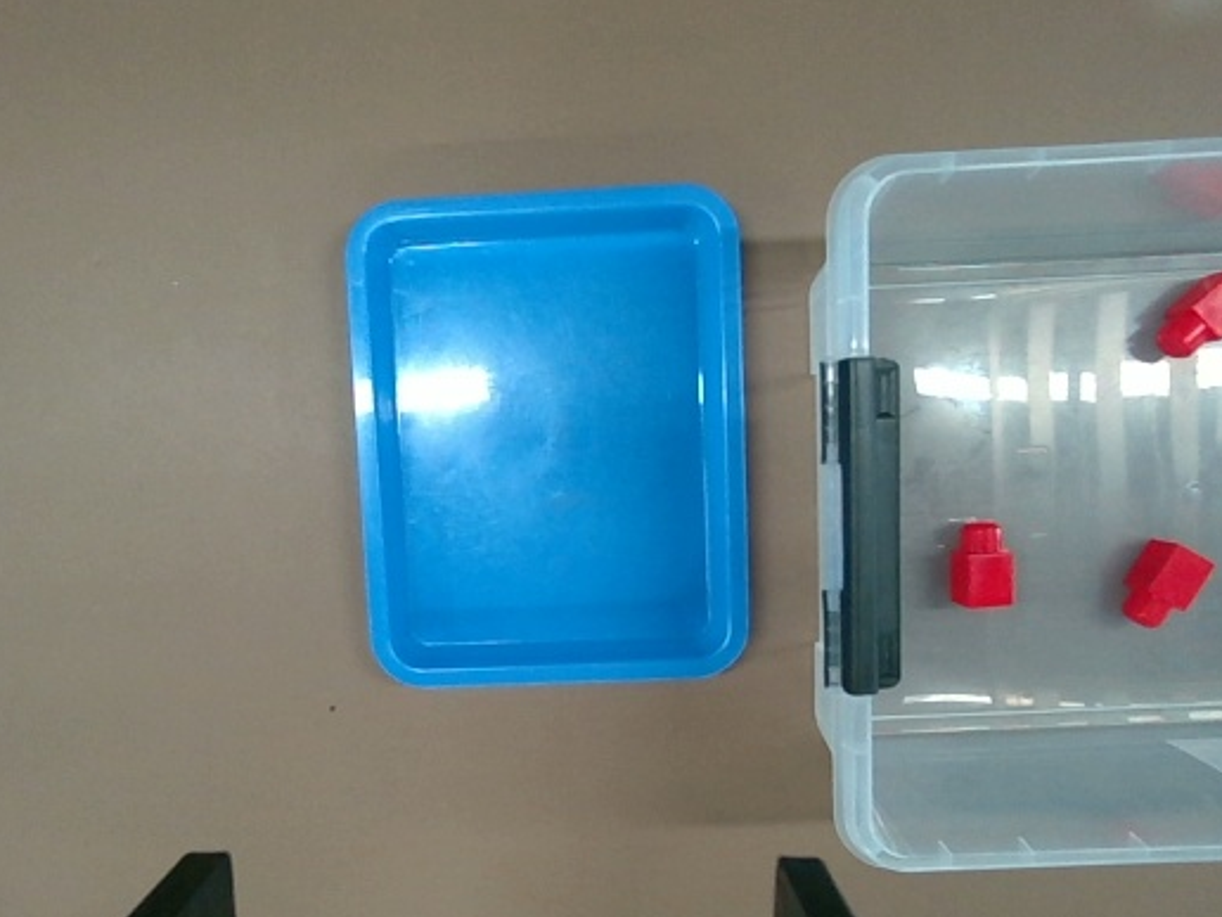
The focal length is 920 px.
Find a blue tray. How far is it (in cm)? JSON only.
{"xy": [365, 439], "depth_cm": 63.3}
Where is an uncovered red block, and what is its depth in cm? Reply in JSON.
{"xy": [981, 565], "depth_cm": 61.6}
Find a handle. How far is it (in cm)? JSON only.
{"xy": [858, 529], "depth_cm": 48.3}
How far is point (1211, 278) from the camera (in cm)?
60.6
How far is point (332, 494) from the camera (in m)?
0.660
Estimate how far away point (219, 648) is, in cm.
67.6
